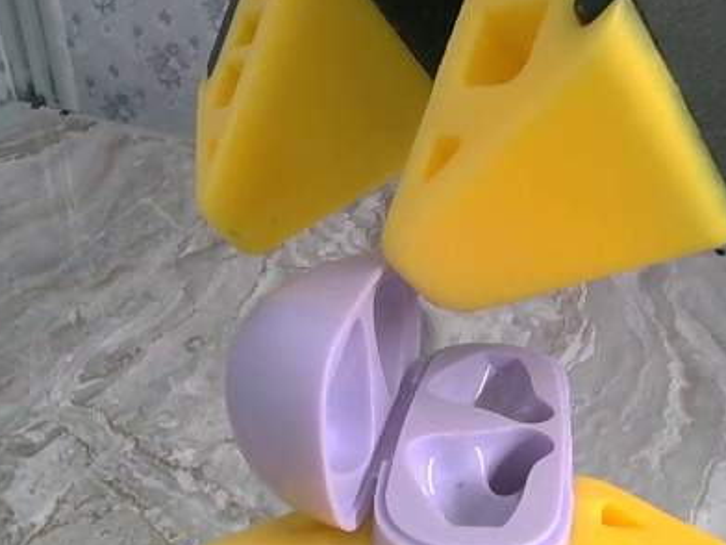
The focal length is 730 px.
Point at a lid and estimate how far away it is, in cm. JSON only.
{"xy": [323, 354], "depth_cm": 6.8}
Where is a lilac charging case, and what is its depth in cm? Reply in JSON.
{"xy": [450, 442], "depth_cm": 7.9}
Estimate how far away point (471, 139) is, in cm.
8.1
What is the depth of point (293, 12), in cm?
13.6
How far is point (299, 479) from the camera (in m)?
0.07
